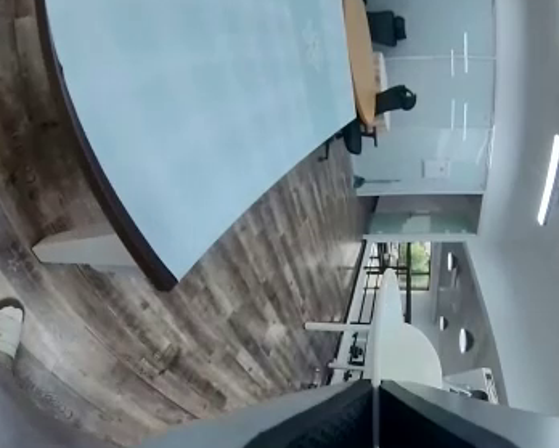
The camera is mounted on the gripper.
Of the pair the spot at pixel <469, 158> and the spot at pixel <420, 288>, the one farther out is the spot at pixel <420, 288>.
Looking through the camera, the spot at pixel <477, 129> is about 2.82m away.
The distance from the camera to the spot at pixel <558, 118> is 1.98m.
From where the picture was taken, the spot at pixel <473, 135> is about 2.90m away.
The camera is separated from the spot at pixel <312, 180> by 2.60m.
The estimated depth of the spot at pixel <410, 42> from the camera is 2.75m.
